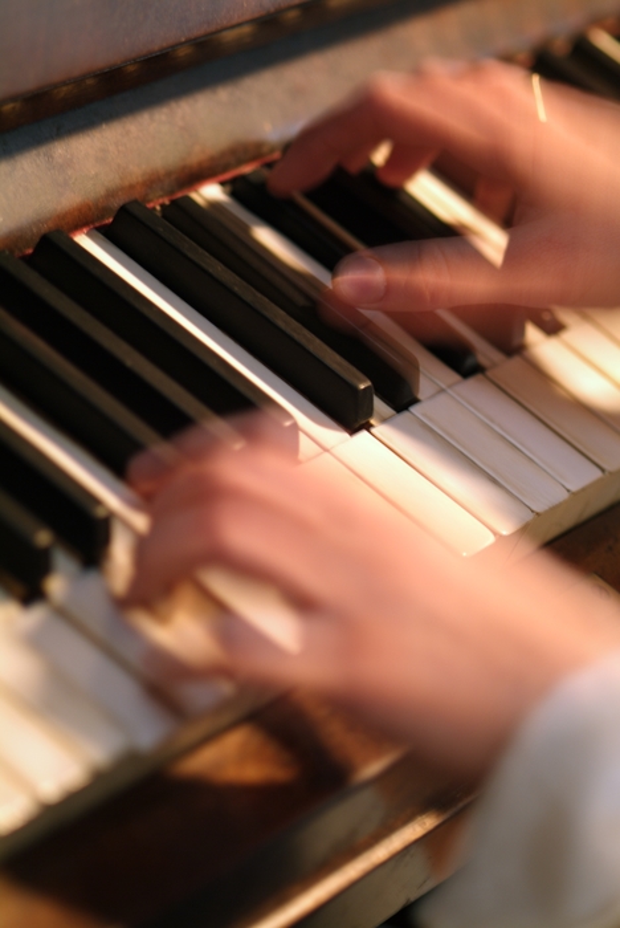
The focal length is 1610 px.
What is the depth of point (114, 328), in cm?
40.6
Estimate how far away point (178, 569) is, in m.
0.349
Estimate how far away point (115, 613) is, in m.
0.351
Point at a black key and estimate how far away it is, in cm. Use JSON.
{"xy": [244, 314], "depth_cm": 42.2}
